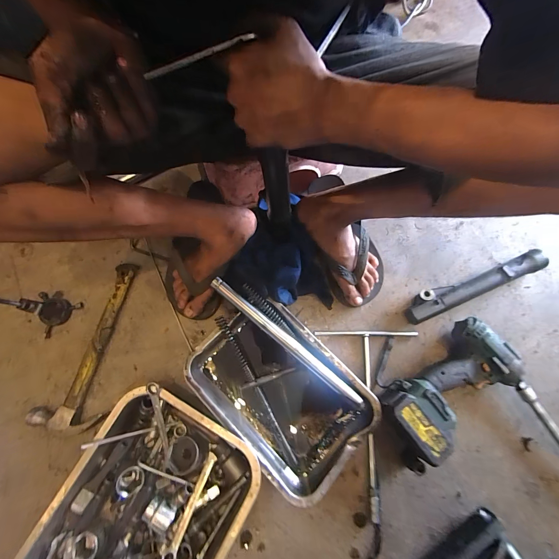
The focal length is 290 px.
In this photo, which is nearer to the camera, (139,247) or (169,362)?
(169,362)

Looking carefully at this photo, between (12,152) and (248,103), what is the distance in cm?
24.1

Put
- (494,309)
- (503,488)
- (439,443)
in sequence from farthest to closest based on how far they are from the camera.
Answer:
(494,309)
(503,488)
(439,443)

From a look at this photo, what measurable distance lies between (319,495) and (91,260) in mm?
613

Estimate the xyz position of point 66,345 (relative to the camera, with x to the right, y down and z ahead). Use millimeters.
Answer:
(-429, 133, 576)

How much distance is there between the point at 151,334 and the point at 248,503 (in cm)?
34.4

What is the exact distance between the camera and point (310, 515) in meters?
0.490

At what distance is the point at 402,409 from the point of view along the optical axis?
1.485 ft

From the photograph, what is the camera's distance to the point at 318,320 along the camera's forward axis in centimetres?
57.1

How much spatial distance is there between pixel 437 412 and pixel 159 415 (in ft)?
1.473

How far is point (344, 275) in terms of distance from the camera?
539 mm

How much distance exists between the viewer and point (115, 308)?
22.27 inches

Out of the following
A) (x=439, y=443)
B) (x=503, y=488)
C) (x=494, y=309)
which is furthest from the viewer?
(x=494, y=309)

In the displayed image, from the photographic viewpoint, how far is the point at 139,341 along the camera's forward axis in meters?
0.573

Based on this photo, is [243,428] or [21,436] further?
[21,436]

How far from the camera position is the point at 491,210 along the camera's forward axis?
360mm

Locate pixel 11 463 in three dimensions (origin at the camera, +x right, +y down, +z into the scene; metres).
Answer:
(-0.495, 0.340, 0.527)

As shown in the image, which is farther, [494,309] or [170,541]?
[494,309]

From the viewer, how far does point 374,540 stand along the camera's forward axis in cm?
47.6

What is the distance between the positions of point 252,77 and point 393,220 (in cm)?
47.6

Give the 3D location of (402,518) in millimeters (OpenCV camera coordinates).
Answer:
(209, 406, 486)

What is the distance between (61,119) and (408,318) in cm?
58.7

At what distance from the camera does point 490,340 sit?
1.643 ft
